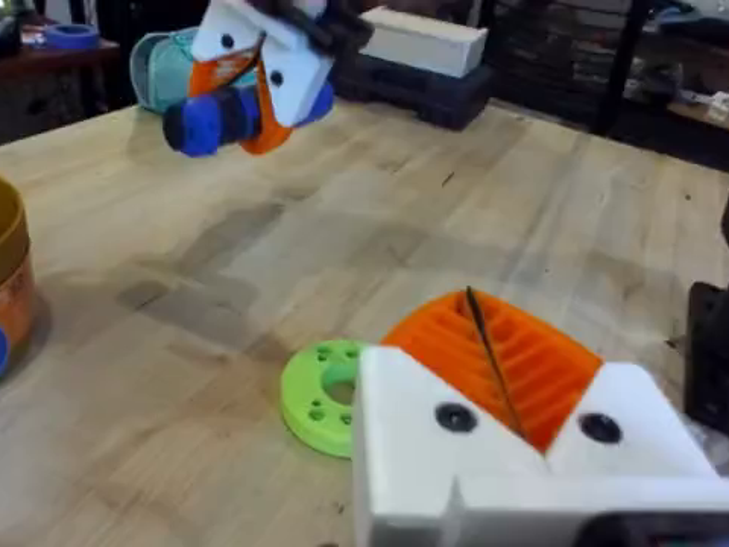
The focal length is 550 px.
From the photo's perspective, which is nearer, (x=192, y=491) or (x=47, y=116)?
(x=192, y=491)

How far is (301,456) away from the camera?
1.092ft

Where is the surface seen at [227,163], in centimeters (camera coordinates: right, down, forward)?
(-16.5, -13.2, 65.5)

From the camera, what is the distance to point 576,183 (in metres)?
0.74

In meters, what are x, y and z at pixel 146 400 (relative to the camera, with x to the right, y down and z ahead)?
(-0.140, 0.082, 0.348)

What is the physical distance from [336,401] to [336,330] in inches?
3.10

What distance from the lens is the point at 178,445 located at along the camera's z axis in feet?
1.07

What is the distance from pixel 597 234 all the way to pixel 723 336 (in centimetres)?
20.4

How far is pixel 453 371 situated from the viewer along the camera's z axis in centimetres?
13.7

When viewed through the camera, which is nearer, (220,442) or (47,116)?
(220,442)

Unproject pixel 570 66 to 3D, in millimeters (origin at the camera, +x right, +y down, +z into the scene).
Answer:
(608, -615, 1683)

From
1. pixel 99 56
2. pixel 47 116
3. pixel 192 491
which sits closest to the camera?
pixel 192 491

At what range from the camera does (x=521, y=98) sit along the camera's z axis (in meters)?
1.78

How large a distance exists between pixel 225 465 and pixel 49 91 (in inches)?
106.26

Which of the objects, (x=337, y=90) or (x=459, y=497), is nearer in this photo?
(x=459, y=497)

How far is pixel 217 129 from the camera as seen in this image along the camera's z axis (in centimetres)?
37.3

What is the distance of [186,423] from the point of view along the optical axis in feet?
1.11

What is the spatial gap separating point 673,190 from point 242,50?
2.014ft

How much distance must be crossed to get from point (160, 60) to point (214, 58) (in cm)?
36.2

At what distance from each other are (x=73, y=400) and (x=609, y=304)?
1.468 feet

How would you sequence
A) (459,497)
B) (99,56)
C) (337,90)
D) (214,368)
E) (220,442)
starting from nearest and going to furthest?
(459,497), (220,442), (214,368), (337,90), (99,56)

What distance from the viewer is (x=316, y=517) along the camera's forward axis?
303mm

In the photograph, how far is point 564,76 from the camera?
5.567 feet
